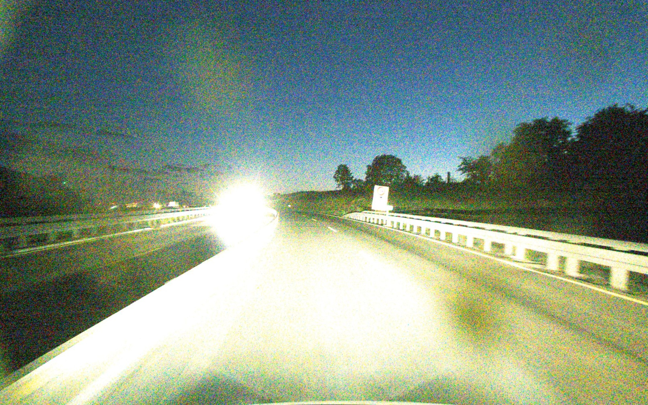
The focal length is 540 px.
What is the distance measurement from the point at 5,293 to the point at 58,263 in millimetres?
4849

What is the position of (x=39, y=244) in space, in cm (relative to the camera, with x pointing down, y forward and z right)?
(147, 1855, -987)

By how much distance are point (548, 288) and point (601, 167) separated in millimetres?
73207

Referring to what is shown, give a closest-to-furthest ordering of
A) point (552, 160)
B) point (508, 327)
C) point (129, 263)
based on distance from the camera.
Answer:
point (508, 327) < point (129, 263) < point (552, 160)

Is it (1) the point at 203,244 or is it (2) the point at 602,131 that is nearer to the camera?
(1) the point at 203,244

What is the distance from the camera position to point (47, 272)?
474 inches

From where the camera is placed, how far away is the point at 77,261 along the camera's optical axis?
13.9 m

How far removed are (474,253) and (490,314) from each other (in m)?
10.0

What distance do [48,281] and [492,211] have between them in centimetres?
3827

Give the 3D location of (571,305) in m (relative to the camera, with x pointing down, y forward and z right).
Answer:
(1.57, 8.45, 3.76)

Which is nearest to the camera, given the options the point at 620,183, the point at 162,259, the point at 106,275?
the point at 106,275

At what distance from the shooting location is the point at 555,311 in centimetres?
787

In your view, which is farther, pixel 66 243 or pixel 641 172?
pixel 641 172

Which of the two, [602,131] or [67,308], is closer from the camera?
[67,308]

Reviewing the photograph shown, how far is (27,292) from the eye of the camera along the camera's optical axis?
934 cm

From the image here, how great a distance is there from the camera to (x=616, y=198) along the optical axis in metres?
63.8

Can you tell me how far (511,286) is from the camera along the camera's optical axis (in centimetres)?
1049

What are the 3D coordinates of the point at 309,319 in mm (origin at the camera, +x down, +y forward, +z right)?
(1509, 7166, -264)

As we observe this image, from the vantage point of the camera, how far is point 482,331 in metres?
6.62

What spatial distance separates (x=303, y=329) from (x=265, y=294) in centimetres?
268

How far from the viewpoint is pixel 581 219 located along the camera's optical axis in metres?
43.5

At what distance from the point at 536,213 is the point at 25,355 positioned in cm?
4514

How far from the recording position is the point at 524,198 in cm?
5694
